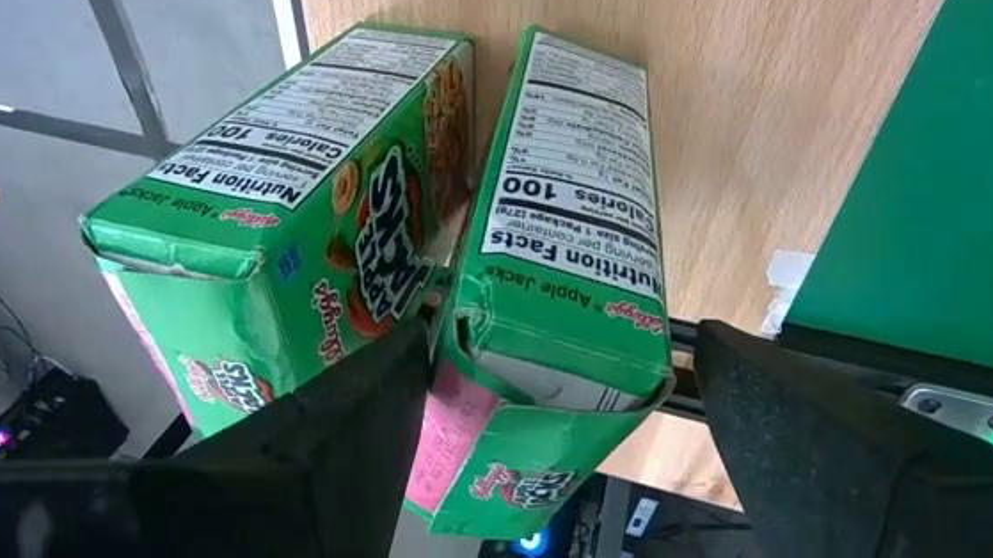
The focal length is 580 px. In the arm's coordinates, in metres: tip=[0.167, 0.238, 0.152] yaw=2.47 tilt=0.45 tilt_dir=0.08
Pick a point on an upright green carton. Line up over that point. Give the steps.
Upright green carton: at (571, 239)
Going straight down, the gripper lands at: (564, 343)
Error right in the picture ≈ -0.002 m
Error up in the picture ≈ 0.018 m
Picture right, in the arm's axes = (cos(yaw), sin(yaw)) = (cos(2.47), sin(2.47)) = (-0.783, 0.622)
Picture up, in the arm's axes = (-sin(yaw), cos(yaw)) = (-0.622, -0.783)
Move = error right × picture right + error up × picture up = -0.002 × (-0.783, 0.622) + 0.018 × (-0.622, -0.783) = (-0.010, -0.015) m
Goal = tip + move = (0.167, 0.238) + (-0.010, -0.015) = (0.157, 0.223) m
Distance to move = √((-0.010)² + (-0.015)²) = 0.018 m
Lined up already (within 0.02 m)? 0.018 < 0.02, so yes
